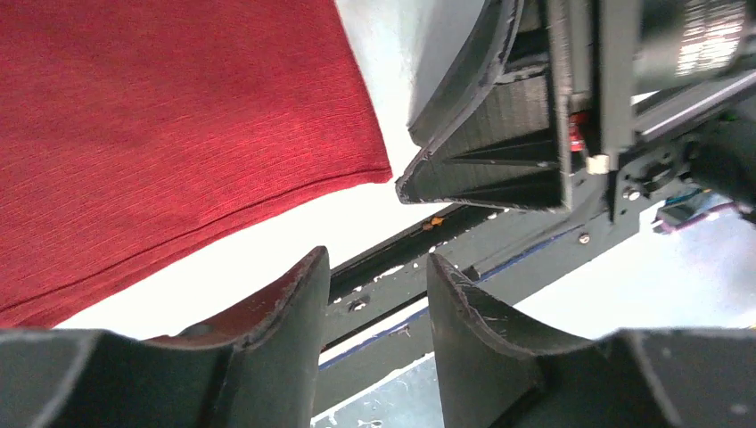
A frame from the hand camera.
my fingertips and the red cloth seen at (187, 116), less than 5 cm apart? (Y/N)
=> N.
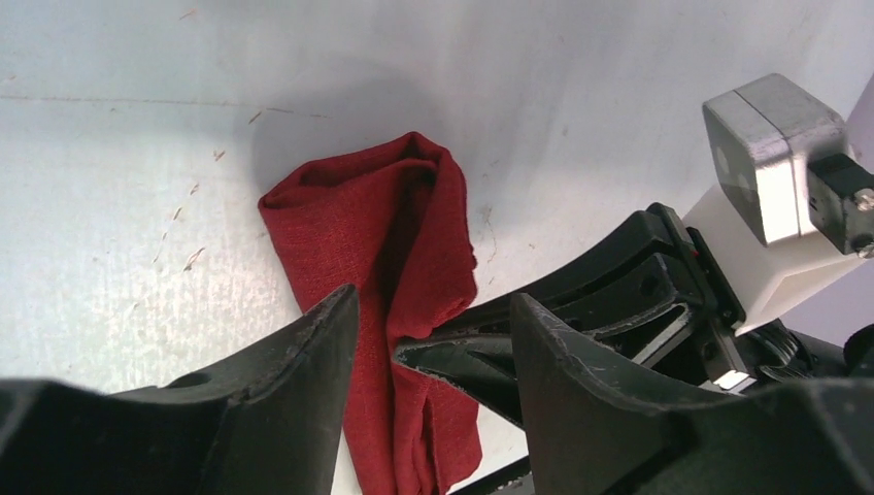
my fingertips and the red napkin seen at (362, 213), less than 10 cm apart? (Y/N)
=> Y.
